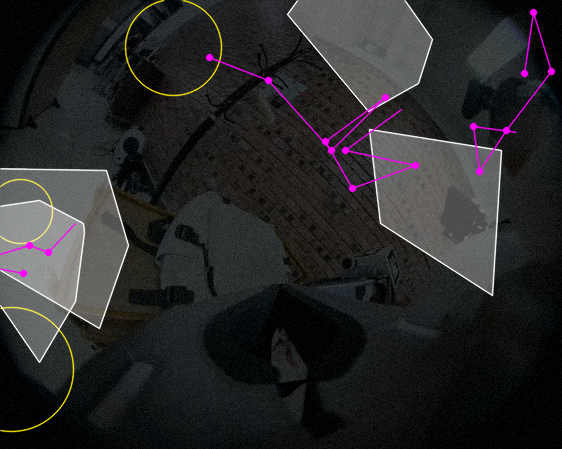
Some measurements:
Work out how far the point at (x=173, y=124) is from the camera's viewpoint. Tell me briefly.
Approximately 93.3 cm.
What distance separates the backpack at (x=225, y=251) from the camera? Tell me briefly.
Roughly 27.5 cm.
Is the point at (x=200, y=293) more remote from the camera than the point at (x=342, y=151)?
nope
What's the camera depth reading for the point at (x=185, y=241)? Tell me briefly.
Its depth is about 22.8 cm.
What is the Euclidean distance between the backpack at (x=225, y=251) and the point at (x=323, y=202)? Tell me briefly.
It comes to 68.8 cm.
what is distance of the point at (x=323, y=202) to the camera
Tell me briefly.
I'd estimate 81.1 cm.
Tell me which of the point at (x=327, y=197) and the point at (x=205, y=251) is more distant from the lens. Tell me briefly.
The point at (x=327, y=197) is deeper.
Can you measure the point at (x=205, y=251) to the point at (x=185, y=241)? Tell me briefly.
Around 4.5 cm.
